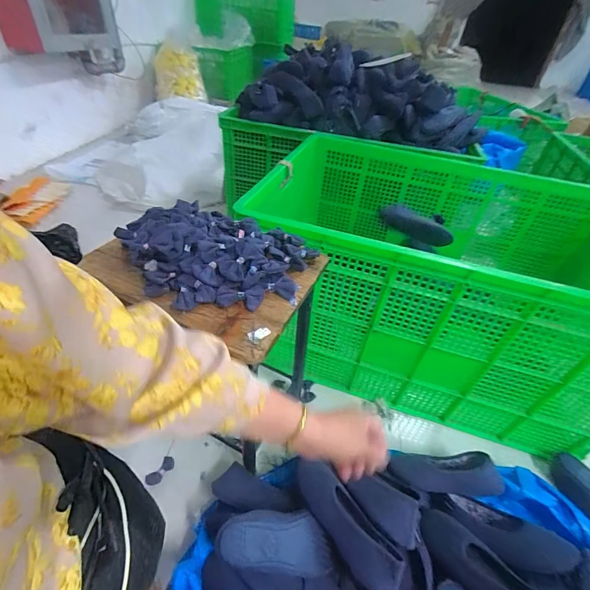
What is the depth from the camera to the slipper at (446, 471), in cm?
77.6
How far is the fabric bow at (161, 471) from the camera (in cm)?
79.0
